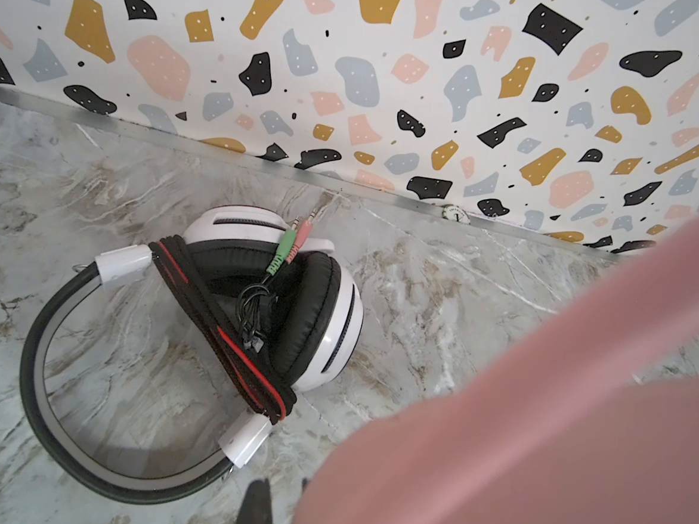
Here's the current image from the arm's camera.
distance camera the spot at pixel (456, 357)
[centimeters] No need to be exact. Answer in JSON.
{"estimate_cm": 43}

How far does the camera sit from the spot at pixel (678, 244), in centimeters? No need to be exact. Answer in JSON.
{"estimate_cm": 9}

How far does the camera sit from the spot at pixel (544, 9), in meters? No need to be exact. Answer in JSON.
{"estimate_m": 0.37}

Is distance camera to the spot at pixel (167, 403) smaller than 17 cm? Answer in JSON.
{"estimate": false}

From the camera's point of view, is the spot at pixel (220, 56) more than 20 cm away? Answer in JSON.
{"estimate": true}

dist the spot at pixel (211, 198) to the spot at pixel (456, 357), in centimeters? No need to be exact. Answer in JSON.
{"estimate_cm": 29}

